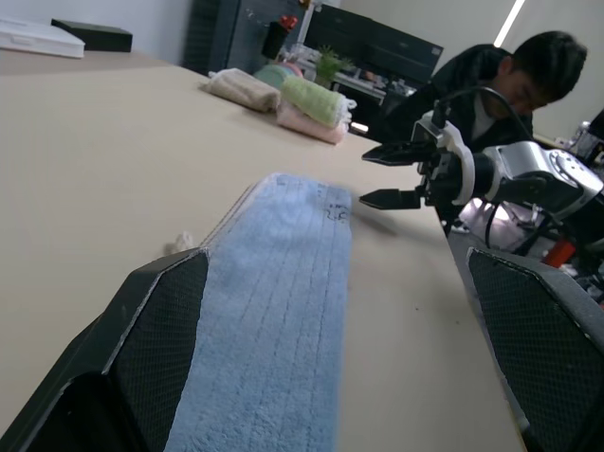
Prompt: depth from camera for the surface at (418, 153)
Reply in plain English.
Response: Somewhere near 40.8 cm.

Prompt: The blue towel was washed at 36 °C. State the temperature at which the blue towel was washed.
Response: 36 °C

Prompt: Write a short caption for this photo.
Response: Robot grippers beside a folded blue towel

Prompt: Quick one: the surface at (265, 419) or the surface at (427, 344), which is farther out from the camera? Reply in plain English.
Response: The surface at (427, 344) sits farther back.

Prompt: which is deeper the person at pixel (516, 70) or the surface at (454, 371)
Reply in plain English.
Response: Probably the person at pixel (516, 70).

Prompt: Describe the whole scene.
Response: A folded blue towel lies on a pale tabletop between the dark fingers of the gripper nearest the camera. Another robot arm with a black gripper reaches in from the right, and more folded towels sit farther back on the table. Behind them, a dark-haired person leans down near a monitor and a green plant.

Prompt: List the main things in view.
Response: Towels, table, robot arm, gripper fingers, person, monitor, plant

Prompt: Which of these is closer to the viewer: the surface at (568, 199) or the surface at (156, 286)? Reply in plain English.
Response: The surface at (156, 286), by the look of it.

